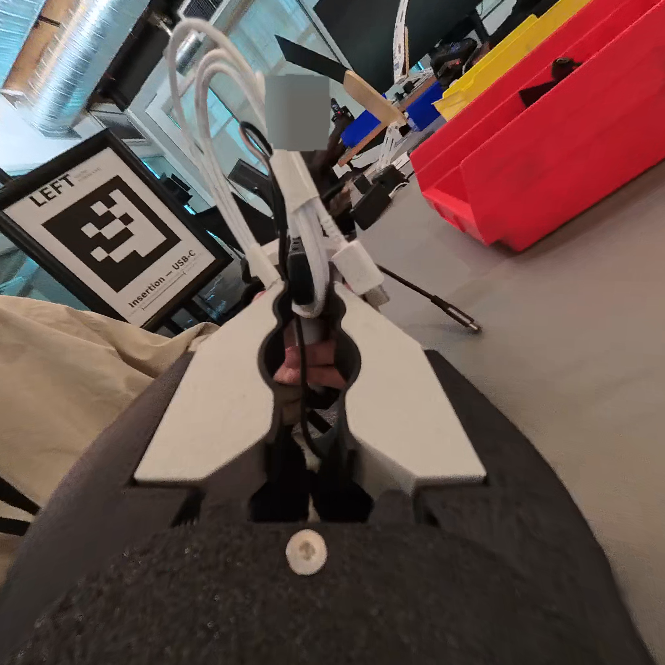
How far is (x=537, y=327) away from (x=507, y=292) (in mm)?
56

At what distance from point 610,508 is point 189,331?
456 millimetres

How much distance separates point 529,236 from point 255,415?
1.013 ft

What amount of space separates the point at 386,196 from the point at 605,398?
76.9cm

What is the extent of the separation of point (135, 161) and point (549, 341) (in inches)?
27.14

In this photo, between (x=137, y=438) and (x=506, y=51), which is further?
(x=506, y=51)

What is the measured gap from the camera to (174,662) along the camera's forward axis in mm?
41

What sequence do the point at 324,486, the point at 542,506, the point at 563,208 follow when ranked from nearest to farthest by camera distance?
the point at 542,506
the point at 324,486
the point at 563,208

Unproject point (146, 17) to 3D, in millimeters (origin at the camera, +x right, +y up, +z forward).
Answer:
(-2068, 3483, 3477)

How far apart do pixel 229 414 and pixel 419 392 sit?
4.5cm

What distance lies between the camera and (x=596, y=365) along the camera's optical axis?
0.634 ft

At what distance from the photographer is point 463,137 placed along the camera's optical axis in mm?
427

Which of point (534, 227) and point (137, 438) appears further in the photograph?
point (534, 227)

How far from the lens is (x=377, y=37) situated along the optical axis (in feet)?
9.928

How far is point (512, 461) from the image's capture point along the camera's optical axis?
6.9cm

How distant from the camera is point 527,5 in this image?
1.092 metres

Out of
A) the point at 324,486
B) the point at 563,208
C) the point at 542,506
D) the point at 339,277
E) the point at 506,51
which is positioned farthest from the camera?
the point at 506,51

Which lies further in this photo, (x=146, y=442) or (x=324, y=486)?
(x=324, y=486)

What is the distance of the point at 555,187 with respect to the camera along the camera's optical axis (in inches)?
10.98

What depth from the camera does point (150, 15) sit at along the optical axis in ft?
11.498

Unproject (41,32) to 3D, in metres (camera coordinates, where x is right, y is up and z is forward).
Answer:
(-2.643, 2.722, 2.793)

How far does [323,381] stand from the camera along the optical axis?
9.85 inches

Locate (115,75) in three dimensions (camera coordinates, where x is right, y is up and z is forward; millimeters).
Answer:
(-2778, 3285, 4019)
